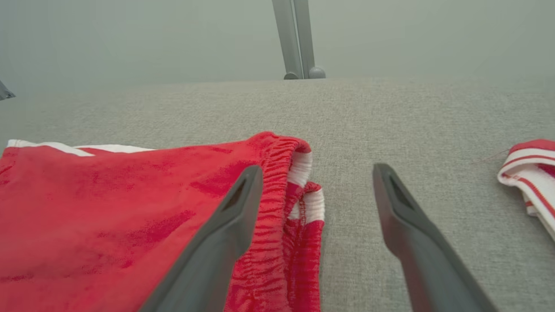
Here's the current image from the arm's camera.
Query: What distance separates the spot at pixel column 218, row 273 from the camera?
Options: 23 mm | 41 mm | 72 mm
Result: 72 mm
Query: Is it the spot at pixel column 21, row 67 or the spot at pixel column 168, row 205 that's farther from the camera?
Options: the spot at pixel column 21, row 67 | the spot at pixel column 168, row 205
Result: the spot at pixel column 21, row 67
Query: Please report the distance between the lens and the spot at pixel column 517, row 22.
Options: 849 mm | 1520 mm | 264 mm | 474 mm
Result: 474 mm
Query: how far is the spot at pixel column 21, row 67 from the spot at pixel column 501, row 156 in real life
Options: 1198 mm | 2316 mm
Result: 1198 mm
